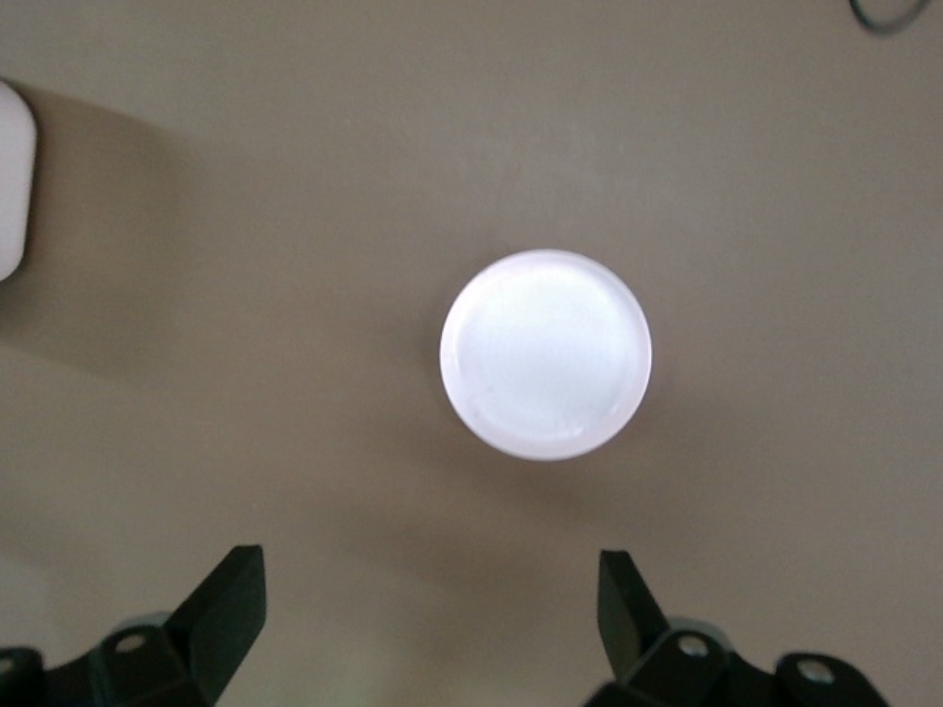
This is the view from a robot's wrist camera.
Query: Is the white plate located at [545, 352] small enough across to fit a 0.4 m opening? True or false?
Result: True
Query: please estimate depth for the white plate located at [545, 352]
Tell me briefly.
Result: The depth of the white plate located at [545, 352] is 0.515 m.
